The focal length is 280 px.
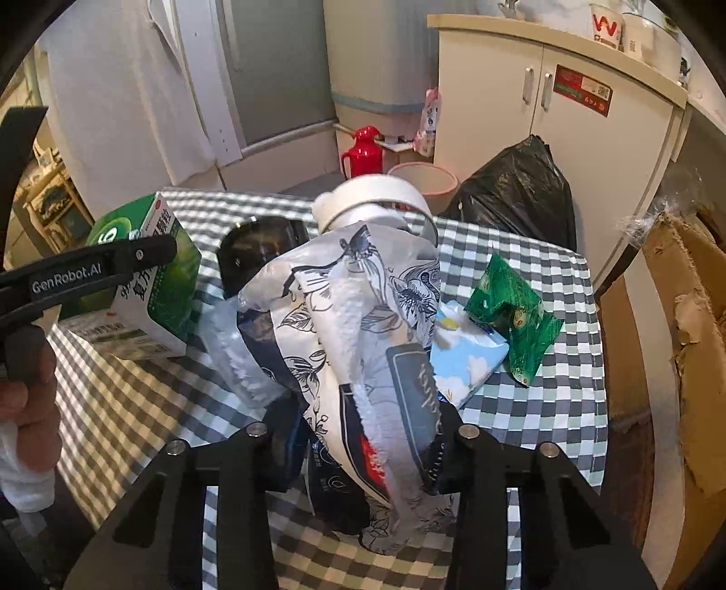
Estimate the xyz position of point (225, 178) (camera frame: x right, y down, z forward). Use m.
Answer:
(-0.624, -0.573, 1.074)

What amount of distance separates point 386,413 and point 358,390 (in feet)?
0.03

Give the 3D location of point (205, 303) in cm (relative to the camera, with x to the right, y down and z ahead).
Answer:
(-13.0, -0.1, 20.8)

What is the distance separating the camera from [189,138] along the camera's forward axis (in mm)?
801

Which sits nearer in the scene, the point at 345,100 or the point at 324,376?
the point at 324,376

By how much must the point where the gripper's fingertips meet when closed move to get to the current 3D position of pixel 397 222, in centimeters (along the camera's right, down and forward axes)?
(2.0, -8.7, 3.6)

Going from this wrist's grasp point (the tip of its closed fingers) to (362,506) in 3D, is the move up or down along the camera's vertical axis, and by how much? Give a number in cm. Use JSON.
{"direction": "down", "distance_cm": 3.7}

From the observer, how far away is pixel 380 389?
0.07m

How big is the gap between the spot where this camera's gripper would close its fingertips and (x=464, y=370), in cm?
5.6

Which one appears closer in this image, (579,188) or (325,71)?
(579,188)

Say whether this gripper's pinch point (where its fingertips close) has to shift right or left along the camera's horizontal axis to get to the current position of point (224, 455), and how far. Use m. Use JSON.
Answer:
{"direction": "left", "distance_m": 0.040}

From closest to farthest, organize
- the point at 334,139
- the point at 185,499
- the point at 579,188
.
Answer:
the point at 185,499 < the point at 579,188 < the point at 334,139

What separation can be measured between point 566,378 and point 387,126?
1.00m

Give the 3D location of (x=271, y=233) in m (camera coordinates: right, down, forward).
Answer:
(-0.062, -0.048, 0.179)

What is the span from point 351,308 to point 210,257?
228 mm

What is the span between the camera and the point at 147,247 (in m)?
0.12

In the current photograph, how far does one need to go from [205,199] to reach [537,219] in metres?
0.65

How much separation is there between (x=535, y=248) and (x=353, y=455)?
235 mm

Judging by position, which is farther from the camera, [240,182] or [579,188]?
[240,182]

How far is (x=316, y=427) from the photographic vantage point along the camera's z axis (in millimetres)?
78

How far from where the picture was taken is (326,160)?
1292 millimetres

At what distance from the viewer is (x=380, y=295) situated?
82 millimetres

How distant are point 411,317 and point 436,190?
3.041ft

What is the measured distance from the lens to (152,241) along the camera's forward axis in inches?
4.98

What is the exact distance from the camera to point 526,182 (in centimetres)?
52.1

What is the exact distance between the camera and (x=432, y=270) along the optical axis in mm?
101

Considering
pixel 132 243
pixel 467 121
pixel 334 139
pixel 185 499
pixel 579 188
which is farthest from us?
pixel 334 139
